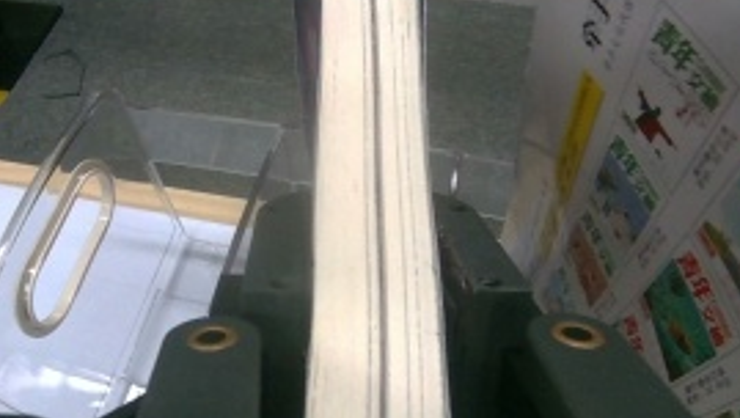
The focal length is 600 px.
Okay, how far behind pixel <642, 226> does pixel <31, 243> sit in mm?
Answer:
68 mm
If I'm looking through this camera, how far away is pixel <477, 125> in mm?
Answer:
1310 mm
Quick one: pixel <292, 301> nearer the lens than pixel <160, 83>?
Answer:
Yes
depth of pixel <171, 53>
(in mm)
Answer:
1409 mm
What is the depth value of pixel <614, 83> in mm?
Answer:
148 mm
